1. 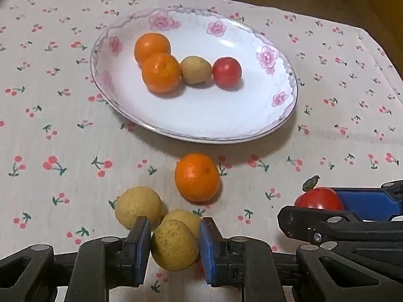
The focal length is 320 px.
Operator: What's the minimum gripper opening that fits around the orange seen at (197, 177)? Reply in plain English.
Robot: That'd be about 3.2 centimeters.
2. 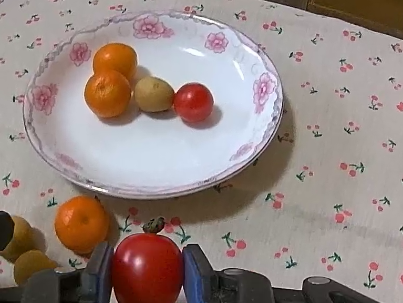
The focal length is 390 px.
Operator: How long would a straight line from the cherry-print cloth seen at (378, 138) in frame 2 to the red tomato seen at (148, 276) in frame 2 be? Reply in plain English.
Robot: Close to 23.5 centimeters.
